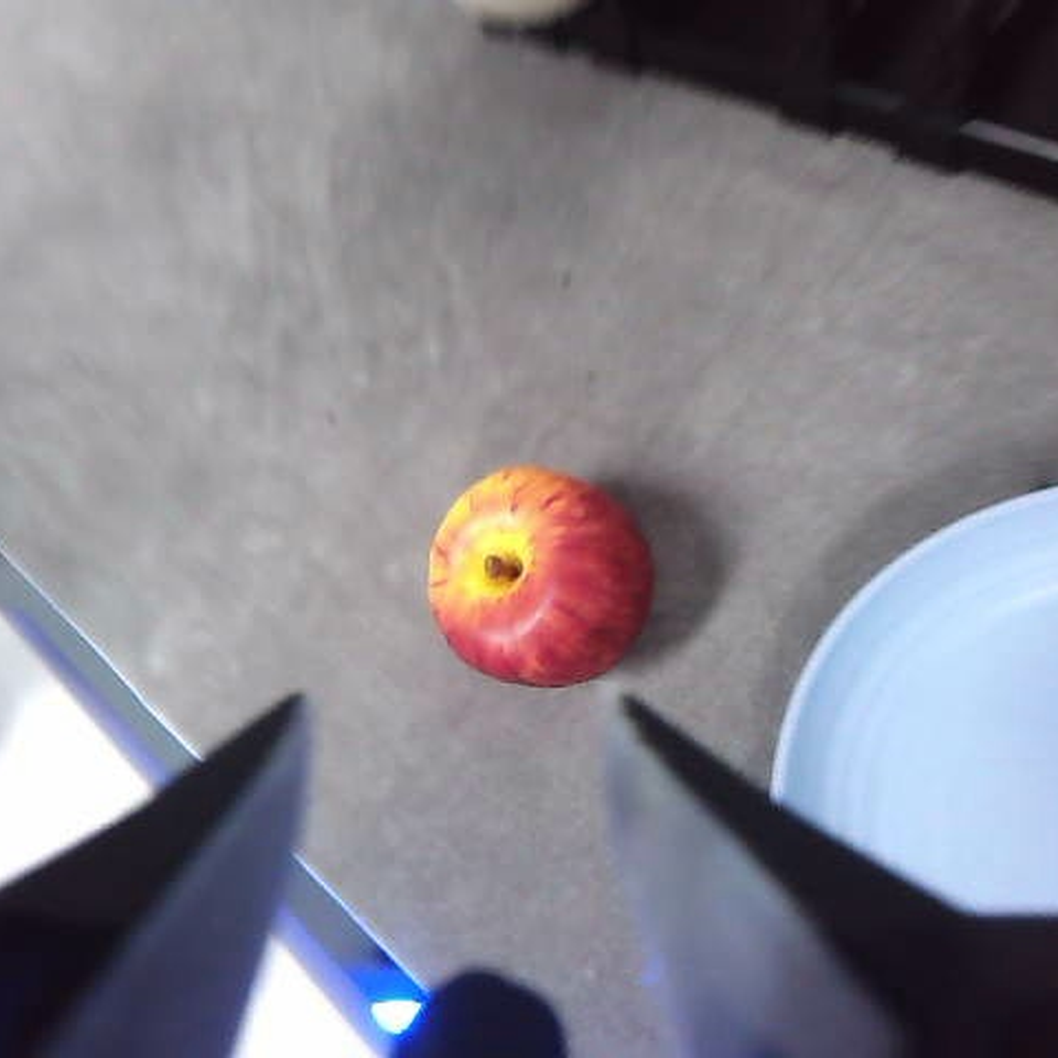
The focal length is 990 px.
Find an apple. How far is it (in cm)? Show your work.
Position in the image: (541, 574)
Edges: (434, 534), (645, 624)
Size in the image = √((645 - 434)² + (624 - 534)²) = 229 px
Real size ≈ 7.6 cm
Depth = focal length · real size / size in the image = 990 · 7.6 / 229 = 32.9 cm
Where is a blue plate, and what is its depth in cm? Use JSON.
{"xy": [999, 706], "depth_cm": 29.9}
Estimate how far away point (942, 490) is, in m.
0.323
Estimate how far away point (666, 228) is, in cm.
39.7
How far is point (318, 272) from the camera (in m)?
0.477
